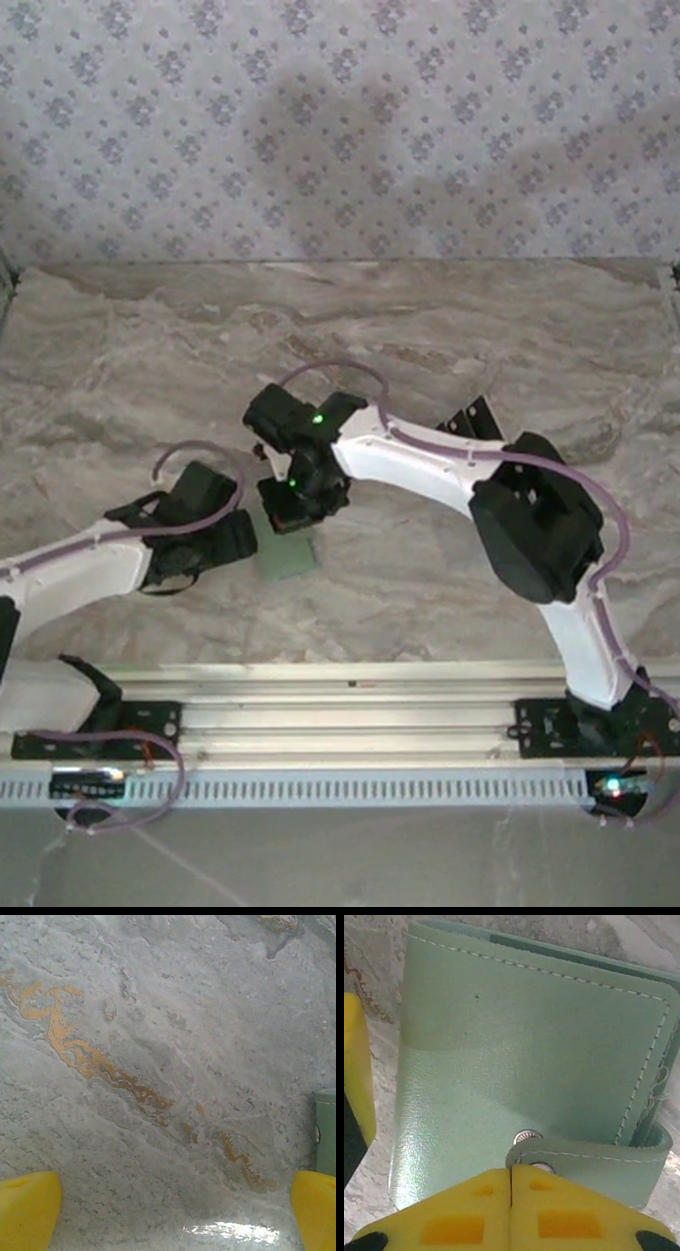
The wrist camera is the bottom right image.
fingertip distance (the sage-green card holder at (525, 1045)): 3.6 cm
